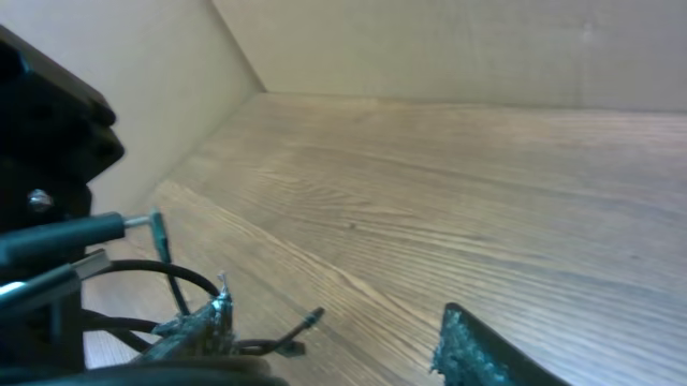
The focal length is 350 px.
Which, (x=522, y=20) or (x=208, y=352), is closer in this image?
(x=208, y=352)

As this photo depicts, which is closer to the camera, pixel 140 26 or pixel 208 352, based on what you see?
pixel 208 352

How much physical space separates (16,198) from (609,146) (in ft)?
1.843

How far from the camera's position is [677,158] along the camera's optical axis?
0.395 m

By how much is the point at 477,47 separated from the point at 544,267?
0.343 metres

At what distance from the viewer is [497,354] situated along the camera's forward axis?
0.065 meters

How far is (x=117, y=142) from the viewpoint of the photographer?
0.465ft

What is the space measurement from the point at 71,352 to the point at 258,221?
0.552 meters

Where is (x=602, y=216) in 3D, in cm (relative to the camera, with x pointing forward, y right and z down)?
(38.8, 29.5, 2.8)

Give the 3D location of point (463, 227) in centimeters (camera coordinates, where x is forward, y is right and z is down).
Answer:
(45.4, 16.0, 4.8)

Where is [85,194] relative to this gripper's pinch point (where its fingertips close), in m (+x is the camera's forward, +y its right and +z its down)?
(0.040, -0.100, -0.034)

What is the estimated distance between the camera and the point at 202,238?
2.256 ft

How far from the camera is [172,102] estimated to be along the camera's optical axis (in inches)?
37.25

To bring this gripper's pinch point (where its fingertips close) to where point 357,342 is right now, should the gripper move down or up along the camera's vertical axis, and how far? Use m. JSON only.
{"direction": "down", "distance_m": 0.145}

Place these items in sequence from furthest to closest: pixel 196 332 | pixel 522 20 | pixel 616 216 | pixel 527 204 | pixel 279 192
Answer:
pixel 279 192 > pixel 522 20 > pixel 527 204 > pixel 616 216 > pixel 196 332

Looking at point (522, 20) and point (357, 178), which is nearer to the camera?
point (522, 20)

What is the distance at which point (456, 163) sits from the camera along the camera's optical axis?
21.06 inches

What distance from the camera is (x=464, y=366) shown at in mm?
78

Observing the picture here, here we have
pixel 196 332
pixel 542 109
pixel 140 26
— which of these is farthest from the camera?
pixel 140 26

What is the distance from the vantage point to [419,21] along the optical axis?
0.564 m

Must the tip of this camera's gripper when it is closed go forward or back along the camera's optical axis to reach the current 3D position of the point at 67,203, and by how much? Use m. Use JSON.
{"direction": "forward", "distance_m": 0.031}

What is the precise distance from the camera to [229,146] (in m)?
0.920

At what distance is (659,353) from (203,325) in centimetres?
38.6

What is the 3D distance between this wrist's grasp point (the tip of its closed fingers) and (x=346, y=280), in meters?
0.392

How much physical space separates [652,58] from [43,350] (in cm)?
58.6

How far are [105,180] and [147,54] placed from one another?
0.339m

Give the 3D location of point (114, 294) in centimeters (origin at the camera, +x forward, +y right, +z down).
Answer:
(69.0, -45.3, 20.6)
